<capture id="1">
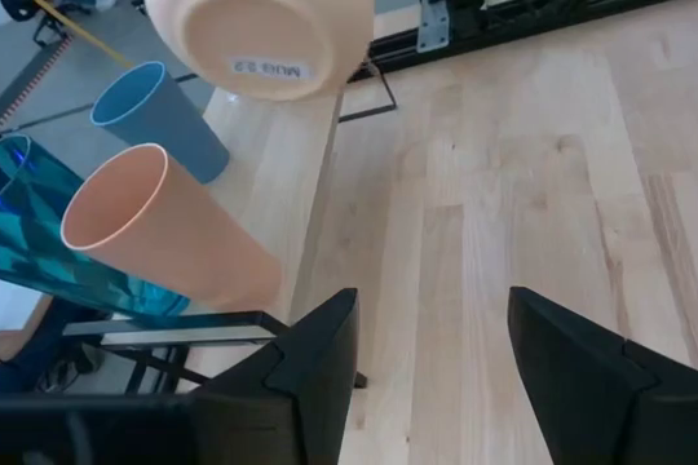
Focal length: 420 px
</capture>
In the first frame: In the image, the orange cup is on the left.
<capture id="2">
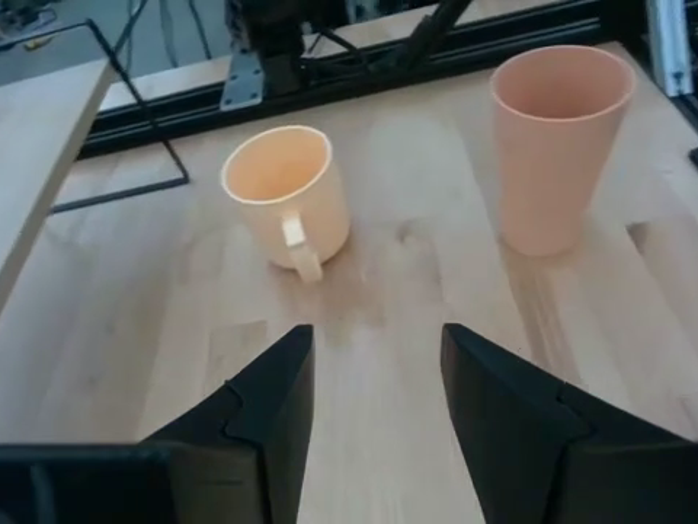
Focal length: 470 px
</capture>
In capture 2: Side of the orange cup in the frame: right.
